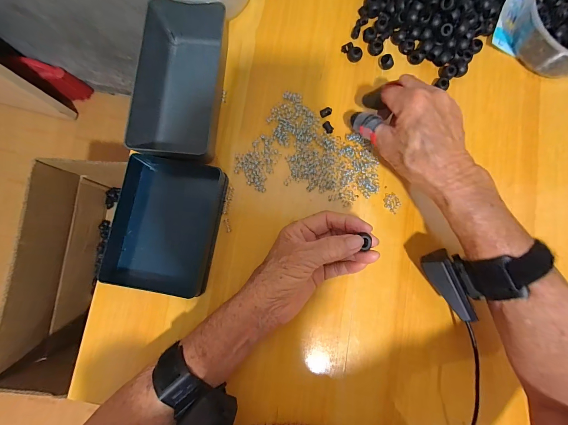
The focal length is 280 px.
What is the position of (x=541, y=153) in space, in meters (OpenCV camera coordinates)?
(0.321, -0.074, 0.344)

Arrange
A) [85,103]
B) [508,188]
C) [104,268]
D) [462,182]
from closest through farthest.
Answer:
1. [462,182]
2. [104,268]
3. [508,188]
4. [85,103]

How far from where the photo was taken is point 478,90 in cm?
35.7

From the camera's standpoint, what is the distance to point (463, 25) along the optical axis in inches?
13.42

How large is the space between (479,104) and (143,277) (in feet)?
1.544

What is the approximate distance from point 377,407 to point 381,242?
180 millimetres

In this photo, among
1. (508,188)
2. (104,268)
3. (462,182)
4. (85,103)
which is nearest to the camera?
(462,182)

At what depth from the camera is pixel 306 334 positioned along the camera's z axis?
313mm

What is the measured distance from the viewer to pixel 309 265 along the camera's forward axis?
24.7 cm

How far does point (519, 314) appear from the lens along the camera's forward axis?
0.737 ft

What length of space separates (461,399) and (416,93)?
325 mm

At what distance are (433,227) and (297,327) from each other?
0.196 meters

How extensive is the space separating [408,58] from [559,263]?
312 mm

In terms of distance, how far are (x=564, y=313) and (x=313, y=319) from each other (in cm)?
21.4

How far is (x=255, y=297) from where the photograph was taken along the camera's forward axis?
0.816 feet

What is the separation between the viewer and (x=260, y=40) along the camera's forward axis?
1.210ft

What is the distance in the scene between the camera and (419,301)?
31.8 cm

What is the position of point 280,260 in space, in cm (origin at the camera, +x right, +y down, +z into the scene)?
(-0.4, 4.4, 25.4)

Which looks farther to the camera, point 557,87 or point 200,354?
point 557,87

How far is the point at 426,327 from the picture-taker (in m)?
0.313

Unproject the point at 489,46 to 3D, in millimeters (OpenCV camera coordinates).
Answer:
(269, -218, 361)

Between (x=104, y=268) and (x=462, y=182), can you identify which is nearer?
(x=462, y=182)

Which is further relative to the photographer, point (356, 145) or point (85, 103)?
point (85, 103)
